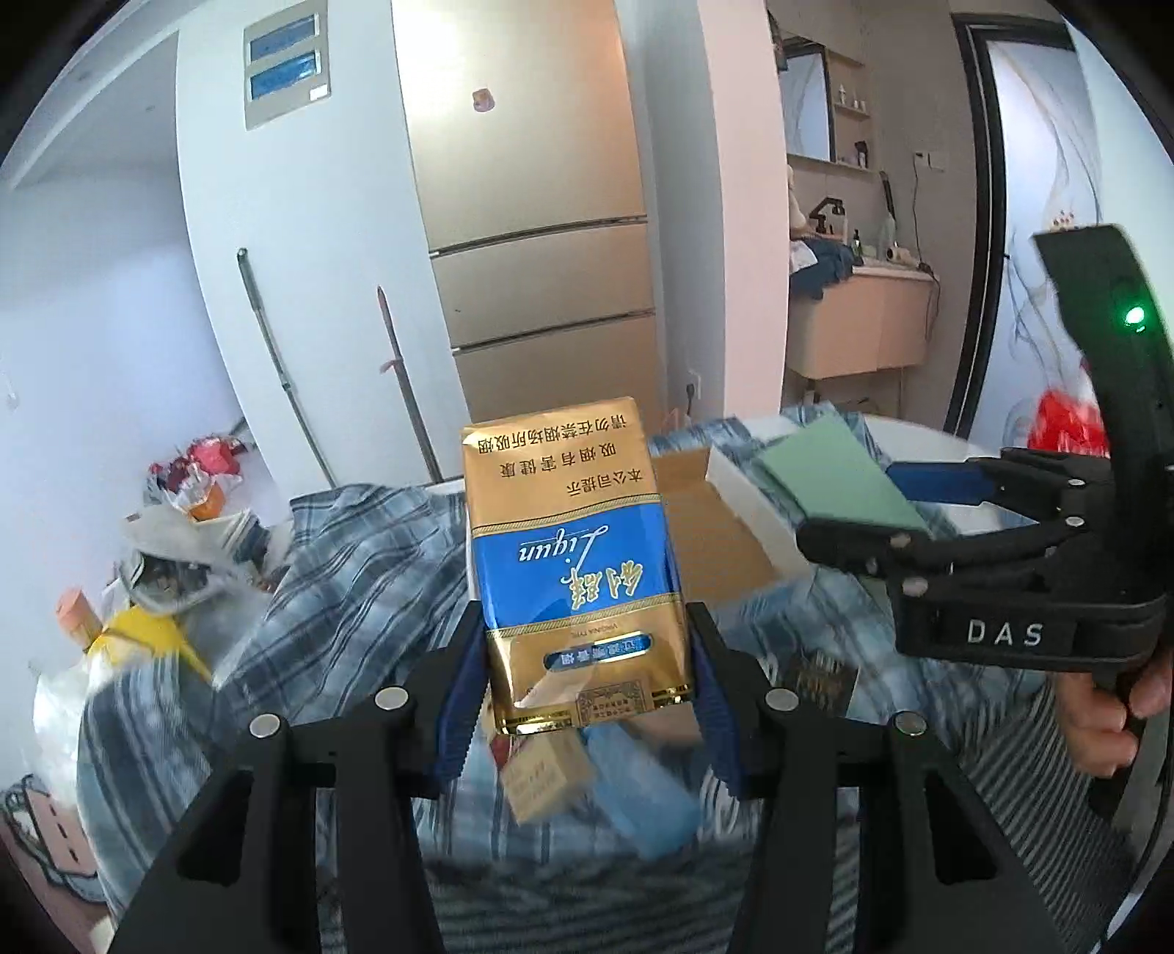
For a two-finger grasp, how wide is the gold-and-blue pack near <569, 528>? Approx. 4.9 cm
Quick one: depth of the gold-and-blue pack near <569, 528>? Approx. 11.3 cm
